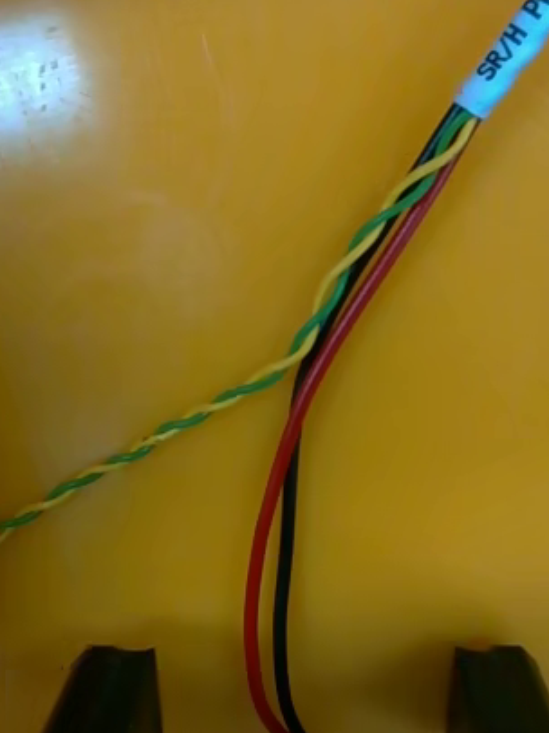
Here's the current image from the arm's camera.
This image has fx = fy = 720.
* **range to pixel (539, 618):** 9.8 centimetres
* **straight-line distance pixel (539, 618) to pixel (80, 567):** 6.5 centimetres
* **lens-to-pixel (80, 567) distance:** 10.7 centimetres
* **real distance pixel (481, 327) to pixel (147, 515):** 5.3 centimetres
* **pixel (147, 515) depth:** 10.3 centimetres
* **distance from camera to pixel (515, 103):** 8.0 centimetres
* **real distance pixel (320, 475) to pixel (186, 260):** 3.4 centimetres
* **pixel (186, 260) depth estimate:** 9.1 centimetres
